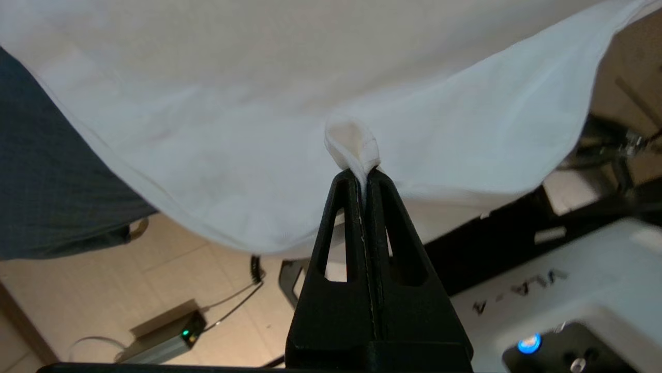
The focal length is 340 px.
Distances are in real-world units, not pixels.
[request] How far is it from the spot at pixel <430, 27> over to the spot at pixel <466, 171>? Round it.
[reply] Approximately 8 centimeters.
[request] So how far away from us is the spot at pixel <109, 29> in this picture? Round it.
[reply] I'd say 17 centimeters.
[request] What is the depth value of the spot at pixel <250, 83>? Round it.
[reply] Maybe 18 centimeters.
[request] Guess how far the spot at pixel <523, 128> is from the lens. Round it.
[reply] The spot at pixel <523, 128> sits about 17 centimeters away.
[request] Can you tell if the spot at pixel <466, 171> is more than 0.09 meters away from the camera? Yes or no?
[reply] Yes.
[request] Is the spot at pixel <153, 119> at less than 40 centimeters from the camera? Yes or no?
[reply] Yes.
